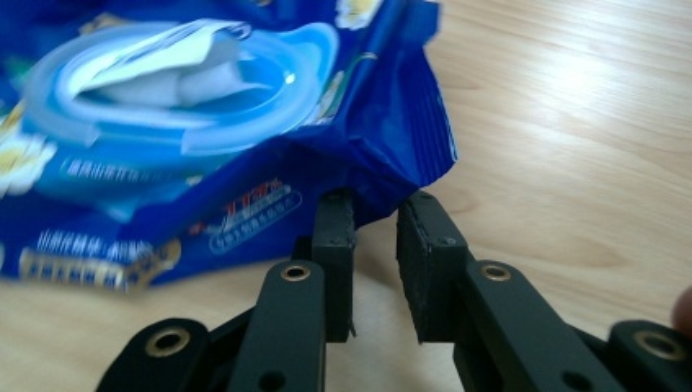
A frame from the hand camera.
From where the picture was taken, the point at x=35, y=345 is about 11.1 cm away.
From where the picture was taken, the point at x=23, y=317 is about 11.5 cm away.
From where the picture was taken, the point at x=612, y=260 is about 12.0 cm away.
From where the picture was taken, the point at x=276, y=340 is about 5.3 cm away.
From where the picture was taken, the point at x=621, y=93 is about 16.3 cm away.
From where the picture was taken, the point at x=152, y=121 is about 12.3 cm away.
